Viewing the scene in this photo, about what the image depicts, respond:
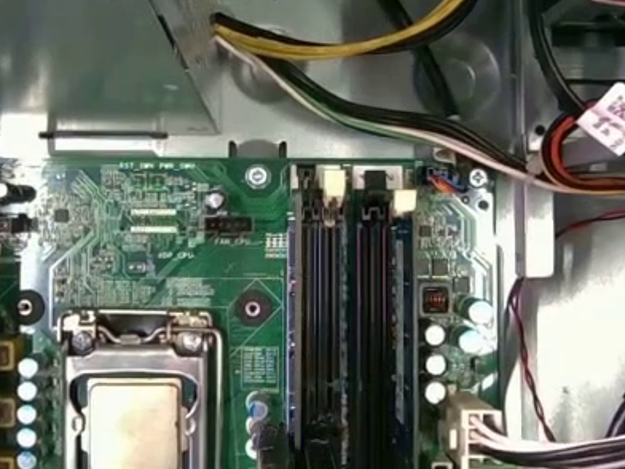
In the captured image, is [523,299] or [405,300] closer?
[405,300]

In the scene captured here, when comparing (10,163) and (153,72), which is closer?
(153,72)

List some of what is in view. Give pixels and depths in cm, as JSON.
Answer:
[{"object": "socket", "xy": [133, 426], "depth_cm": 20.1}]

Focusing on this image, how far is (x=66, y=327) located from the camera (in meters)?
0.20

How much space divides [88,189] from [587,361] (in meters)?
0.18

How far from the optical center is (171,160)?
0.680 feet

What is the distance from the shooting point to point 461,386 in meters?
0.21

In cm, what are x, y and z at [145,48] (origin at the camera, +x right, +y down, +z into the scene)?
(-3.0, -3.3, 11.0)

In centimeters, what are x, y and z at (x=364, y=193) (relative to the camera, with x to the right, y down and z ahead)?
(1.6, -1.3, 19.9)

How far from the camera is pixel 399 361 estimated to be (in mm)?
200

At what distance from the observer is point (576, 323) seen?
23.3 centimetres

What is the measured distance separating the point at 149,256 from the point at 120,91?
0.07 meters

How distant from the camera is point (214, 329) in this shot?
0.678ft

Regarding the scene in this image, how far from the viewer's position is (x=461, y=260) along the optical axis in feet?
0.71

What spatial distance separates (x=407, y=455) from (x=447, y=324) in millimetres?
43

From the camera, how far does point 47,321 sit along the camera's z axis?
0.670 ft

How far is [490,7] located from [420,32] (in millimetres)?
69
